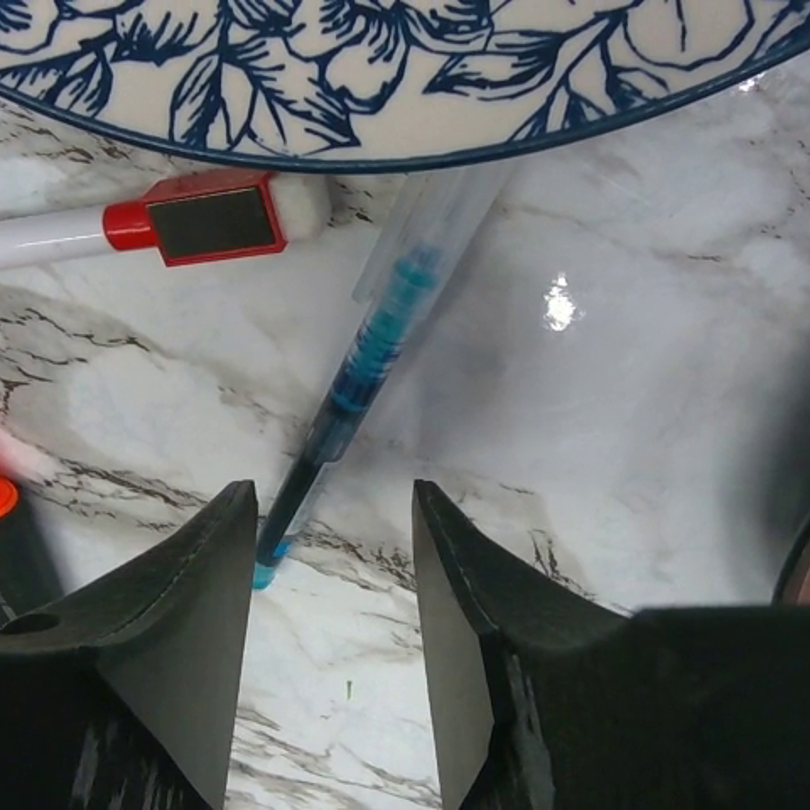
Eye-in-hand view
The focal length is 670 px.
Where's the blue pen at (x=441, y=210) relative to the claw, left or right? right
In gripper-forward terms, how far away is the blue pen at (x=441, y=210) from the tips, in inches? 0.9 inches
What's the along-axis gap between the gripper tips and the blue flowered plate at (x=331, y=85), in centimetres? 1.0 centimetres
